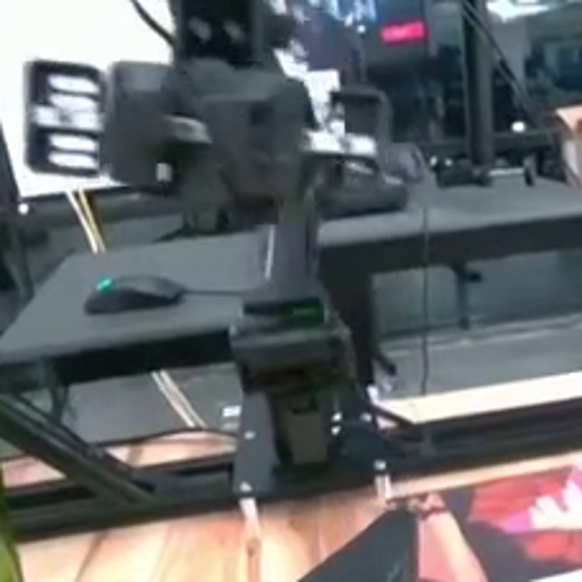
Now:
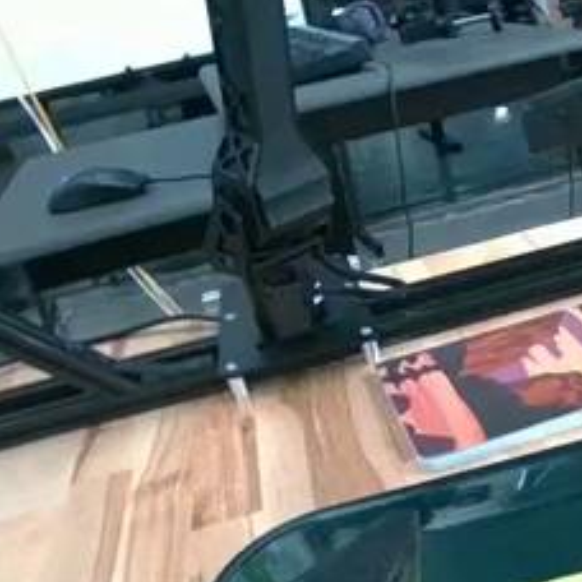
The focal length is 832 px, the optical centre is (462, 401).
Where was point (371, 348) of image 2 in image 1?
[383, 482]
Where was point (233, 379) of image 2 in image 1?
[245, 499]
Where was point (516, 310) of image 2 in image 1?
[527, 459]
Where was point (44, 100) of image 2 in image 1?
[90, 197]
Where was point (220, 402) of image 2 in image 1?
[229, 520]
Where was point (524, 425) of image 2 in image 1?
[527, 578]
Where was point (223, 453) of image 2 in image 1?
[226, 574]
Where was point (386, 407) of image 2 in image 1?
hidden
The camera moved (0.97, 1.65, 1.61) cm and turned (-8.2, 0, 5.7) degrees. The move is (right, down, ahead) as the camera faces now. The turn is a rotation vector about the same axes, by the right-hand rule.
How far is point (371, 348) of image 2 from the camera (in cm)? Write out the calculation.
Match in image 1: (383, 482)
Lens distortion: small
With the camera's turn undone = (383, 482) rotated by (8.2, 0, -5.7) degrees = (386, 370)
Disparity in y = 370 - 348 = 22 px
Pixels from centre = 370 - 401 = -31 px
Depth = (focal length * move down - pixels from centre * move ahead) / disparity = (832 * 1.65 - (-31) * 1.61) / 22 = (1372.8 - (-49.91)) / 22 = 1422.71 / 22 = 64.7 cm
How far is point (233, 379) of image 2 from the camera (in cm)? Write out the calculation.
Match in image 1: (245, 499)
Lens distortion: small
With the camera's turn undone = (245, 499) rotated by (8.2, 0, -5.7) degrees = (252, 401)
Disparity in y = 401 - 379 = 22 px
Pixels from centre = 401 - 401 = 0 px
Depth = (focal length * move down - pixels from centre * move ahead) / disparity = (832 * 1.65 - 0 * 1.61) / 22 = (1372.8 - 0) / 22 = 1372.8 / 22 = 62.4 cm
